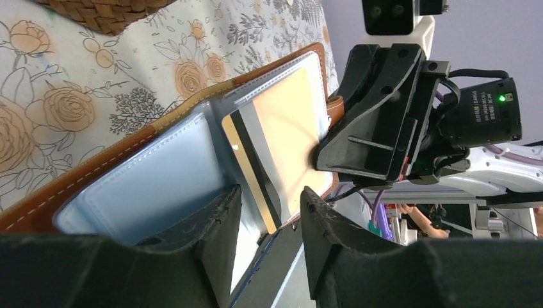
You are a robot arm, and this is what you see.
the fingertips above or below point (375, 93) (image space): Below.
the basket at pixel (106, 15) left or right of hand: Left.
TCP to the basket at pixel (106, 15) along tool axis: 0.086 m.
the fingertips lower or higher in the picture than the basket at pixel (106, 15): Lower.
